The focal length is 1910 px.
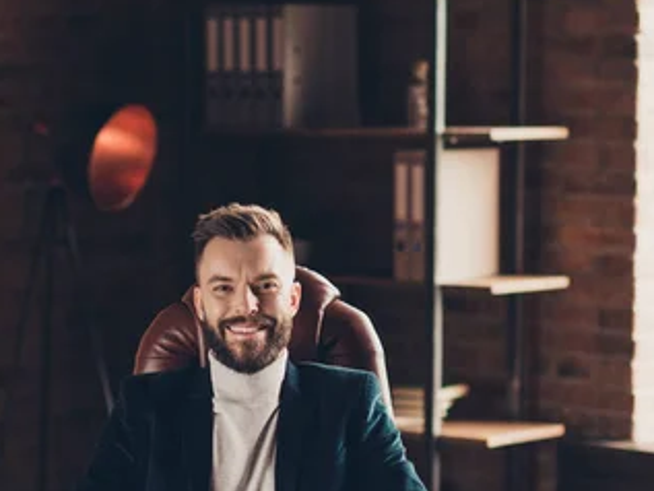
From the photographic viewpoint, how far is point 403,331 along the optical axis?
542 centimetres

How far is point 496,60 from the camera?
520cm

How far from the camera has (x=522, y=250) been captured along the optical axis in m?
5.20

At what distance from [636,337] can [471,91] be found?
0.80m

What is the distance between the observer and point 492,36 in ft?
17.1

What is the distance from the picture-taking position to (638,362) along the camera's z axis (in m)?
5.08

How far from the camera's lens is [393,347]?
5442 millimetres

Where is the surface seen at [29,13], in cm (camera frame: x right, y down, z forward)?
(-81, -63, 520)

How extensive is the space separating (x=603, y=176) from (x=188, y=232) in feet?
3.77

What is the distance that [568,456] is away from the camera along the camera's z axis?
513 centimetres

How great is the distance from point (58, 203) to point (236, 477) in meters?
1.91

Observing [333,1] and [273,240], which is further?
[333,1]

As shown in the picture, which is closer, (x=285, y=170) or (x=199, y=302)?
(x=199, y=302)

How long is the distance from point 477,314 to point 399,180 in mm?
516

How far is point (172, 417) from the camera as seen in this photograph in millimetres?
3374

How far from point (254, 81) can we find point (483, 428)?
1115mm

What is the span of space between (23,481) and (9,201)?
2.57ft

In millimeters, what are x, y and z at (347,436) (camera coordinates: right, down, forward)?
(37, 340, 3408)

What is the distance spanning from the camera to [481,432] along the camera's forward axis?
499 cm

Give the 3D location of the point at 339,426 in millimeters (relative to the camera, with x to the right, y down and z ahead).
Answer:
(22, 319, 3386)
